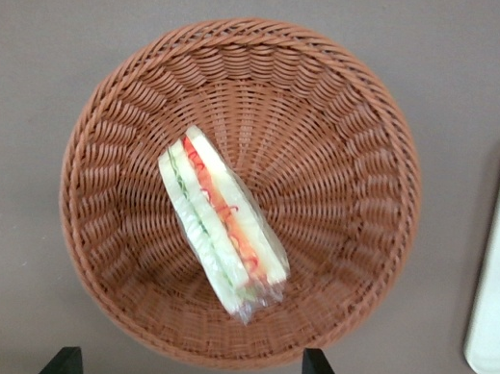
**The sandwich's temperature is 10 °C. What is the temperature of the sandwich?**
The sandwich is at 10 °C.

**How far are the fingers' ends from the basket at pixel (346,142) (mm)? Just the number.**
242

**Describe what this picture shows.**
A wrapped sandwich with red and green fillings lies in a round brown woven basket on a grey surface, with part of a white object at the right edge and two dark gripper tips at the bottom.

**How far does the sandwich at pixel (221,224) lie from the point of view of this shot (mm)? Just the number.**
266

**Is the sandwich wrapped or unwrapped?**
The sandwich is wrapped in clear plastic.

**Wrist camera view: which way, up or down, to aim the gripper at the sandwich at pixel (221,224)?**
up

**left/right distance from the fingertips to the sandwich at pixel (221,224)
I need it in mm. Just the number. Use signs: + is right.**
11

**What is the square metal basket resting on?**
The basket is actually round and woven, and it rests on a plain grey surface.

